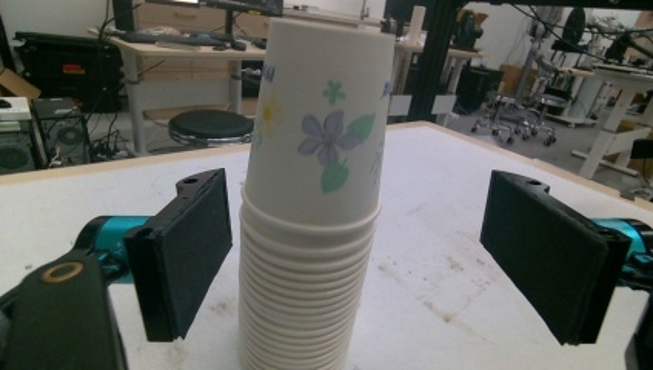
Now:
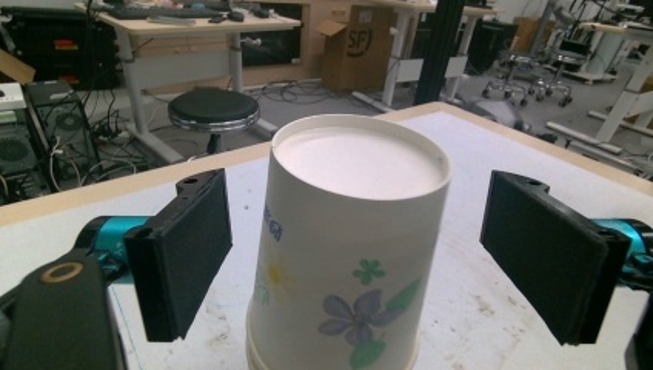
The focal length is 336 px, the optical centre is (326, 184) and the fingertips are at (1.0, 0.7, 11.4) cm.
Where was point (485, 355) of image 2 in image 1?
[453, 297]
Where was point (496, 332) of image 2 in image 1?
[464, 282]
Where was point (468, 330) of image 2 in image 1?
[439, 280]
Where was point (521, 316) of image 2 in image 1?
[488, 273]
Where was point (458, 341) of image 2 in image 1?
[429, 287]
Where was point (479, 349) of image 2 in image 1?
[448, 293]
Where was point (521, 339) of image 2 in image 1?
[486, 289]
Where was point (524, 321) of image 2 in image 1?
[490, 276]
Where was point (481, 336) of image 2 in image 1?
[450, 285]
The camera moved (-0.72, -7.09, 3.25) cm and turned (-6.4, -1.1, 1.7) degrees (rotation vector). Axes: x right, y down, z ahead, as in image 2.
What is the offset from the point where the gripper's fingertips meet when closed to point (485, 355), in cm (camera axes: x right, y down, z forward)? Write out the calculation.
Same point in image 1: (453, 297)
Lens distortion: small
Without the rotation = (453, 297) rotated by (6.4, 1.1, -1.7) degrees = (459, 253)
Shift in y = 253 − 355 = -102 px
Pixels from centre = 253 − 184 = 69 px
Depth = (focal length × move down − pixels from centre × move ahead) / shift = (336 × (-7.09) − 69 × 3.25) / (-102) = (-2382.24 − 224.25) / (-102) = -2606.49 / (-102) = 25.6 cm
Right of the camera ≈ 12.2 cm
Down from the camera ≈ 13.2 cm
Offset = (right, down, depth) − fingertips = (12.2, 13.2, 25.6) − (1.0, 0.7, 11.4) = (11.2, 12.5, 14.2) cm
Between the fingers? no
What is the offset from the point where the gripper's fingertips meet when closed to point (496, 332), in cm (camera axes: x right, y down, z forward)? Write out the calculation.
Same point in image 1: (464, 282)
Lens distortion: small
Without the rotation = (464, 282) rotated by (6.4, 1.1, -1.7) degrees = (470, 239)
Shift in y = 239 − 332 = -93 px
Pixels from centre = 239 − 184 = 55 px
Depth = (focal length × move down − pixels from centre × move ahead) / shift = (336 × (-7.09) − 55 × 3.25) / (-93) = (-2382.24 − 178.75) / (-93) = -2560.99 / (-93) = 27.5 cm
Right of the camera ≈ 14.1 cm
Down from the camera ≈ 12.2 cm
Offset = (right, down, depth) − fingertips = (14.1, 12.2, 27.5) − (1.0, 0.7, 11.4) = (13.1, 11.5, 16.1) cm
Between the fingers? no
